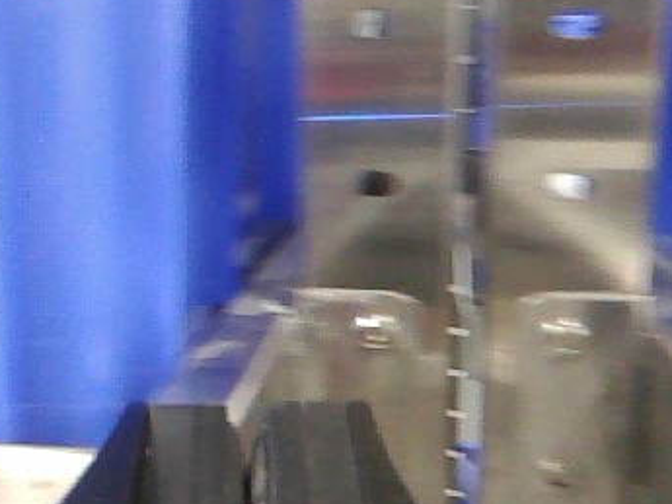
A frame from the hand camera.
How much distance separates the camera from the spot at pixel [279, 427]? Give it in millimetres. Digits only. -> 102
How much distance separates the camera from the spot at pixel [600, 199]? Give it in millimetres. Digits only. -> 304
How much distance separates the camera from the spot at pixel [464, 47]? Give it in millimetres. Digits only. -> 290
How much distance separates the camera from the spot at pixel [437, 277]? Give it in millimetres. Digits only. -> 309
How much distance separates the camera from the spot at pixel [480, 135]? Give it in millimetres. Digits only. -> 304
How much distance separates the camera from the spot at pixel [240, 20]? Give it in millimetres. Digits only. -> 354
